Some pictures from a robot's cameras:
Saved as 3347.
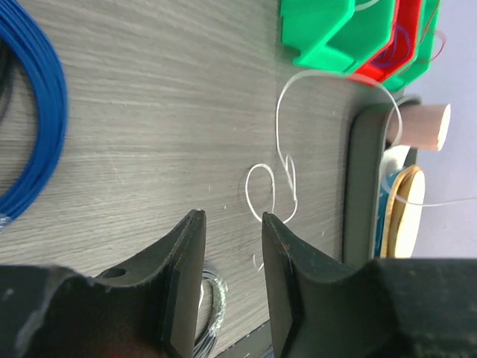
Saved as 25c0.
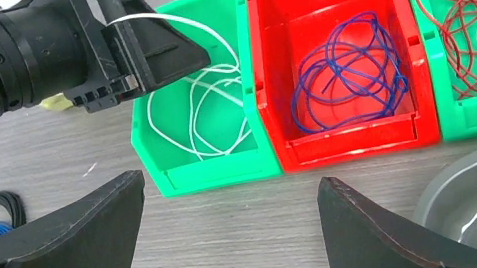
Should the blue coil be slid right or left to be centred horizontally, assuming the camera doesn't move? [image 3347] right
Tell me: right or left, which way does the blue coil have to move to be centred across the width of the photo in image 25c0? left
